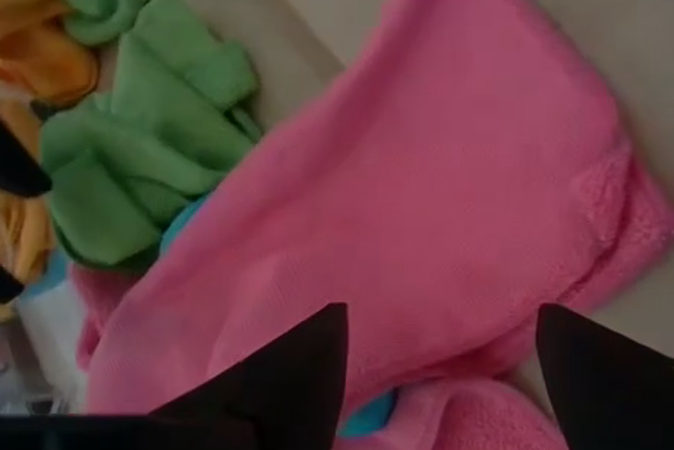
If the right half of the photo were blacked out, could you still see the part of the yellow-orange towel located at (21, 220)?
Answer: yes
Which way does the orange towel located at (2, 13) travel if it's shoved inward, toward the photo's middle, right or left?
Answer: right
